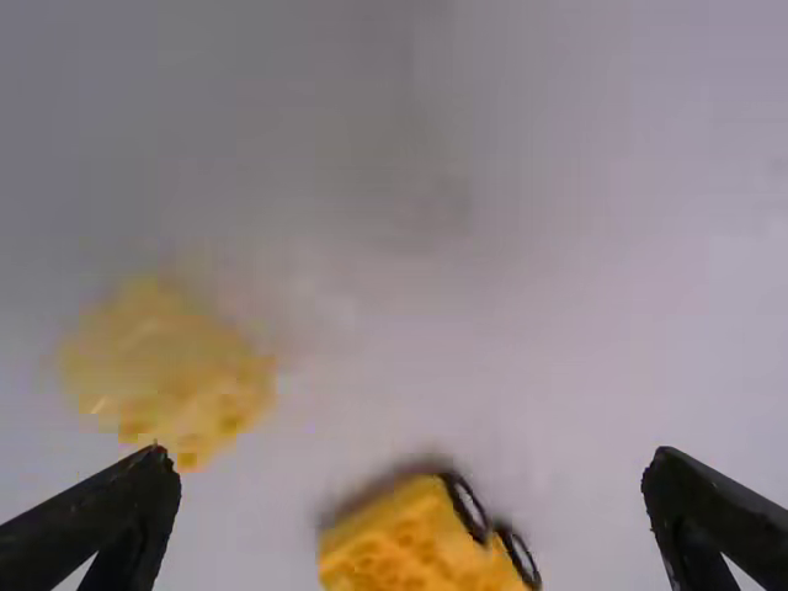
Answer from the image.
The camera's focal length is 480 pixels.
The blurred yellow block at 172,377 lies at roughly 12.2 centimetres from the camera.
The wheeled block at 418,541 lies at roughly 16.6 centimetres from the camera.
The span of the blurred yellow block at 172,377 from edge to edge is 5.2 centimetres.
